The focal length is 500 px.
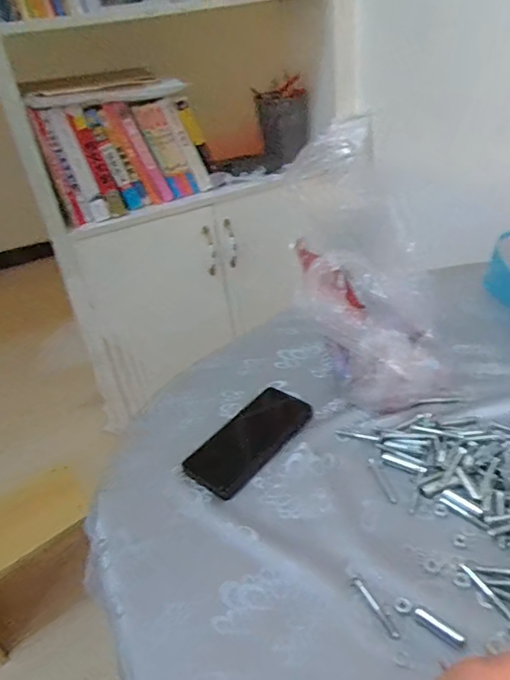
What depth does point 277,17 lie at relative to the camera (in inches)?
47.87

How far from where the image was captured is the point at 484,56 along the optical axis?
0.967 m

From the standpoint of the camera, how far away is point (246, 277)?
1.544m

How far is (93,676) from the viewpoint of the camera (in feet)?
3.787

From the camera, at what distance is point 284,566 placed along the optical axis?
0.467 metres

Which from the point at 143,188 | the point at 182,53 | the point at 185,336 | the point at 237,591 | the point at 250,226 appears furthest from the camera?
the point at 185,336

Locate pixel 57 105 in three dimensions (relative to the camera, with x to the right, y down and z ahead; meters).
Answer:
(-0.412, -0.489, 1.032)

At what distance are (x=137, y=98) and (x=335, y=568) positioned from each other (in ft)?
3.528

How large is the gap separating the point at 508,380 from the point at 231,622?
46.1 cm

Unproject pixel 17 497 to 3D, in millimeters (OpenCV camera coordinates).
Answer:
(-585, 389, 1235)

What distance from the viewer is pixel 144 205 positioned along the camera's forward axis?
1.229 meters

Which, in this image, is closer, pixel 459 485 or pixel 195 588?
pixel 195 588

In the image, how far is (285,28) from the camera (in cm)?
125.2

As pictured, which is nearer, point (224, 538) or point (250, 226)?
point (224, 538)

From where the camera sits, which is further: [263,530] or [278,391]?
[278,391]

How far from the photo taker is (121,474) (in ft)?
1.972

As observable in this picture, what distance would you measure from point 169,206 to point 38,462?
42.38 inches

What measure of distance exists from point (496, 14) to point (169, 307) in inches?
41.18

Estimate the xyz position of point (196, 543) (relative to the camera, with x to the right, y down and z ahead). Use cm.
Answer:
(-5.8, 20.2, 49.8)

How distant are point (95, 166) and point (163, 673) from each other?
1.051 metres

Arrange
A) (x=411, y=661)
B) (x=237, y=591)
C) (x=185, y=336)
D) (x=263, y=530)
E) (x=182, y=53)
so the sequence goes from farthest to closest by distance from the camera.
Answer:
1. (x=185, y=336)
2. (x=182, y=53)
3. (x=263, y=530)
4. (x=237, y=591)
5. (x=411, y=661)

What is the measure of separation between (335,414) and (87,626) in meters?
0.963

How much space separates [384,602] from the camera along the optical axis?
0.429 metres
